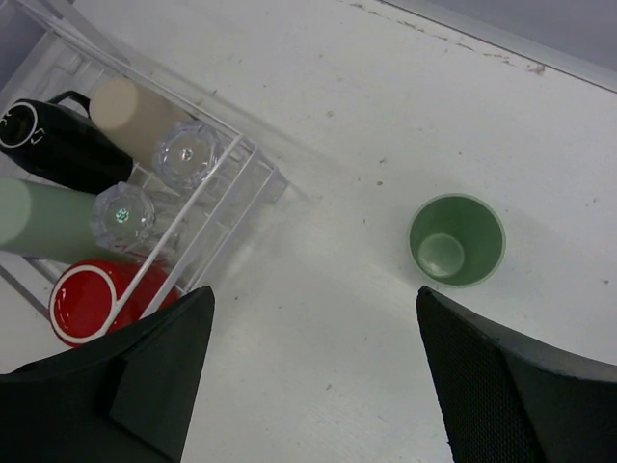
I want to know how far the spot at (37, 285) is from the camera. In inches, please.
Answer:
20.0 in.
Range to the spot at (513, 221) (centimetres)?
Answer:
40.0 cm.
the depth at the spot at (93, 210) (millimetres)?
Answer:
373 mm.
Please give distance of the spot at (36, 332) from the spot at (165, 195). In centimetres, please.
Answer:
31.6 cm.
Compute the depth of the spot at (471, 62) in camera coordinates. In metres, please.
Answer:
0.439 m.
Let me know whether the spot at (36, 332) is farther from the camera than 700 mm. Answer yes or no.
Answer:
No.
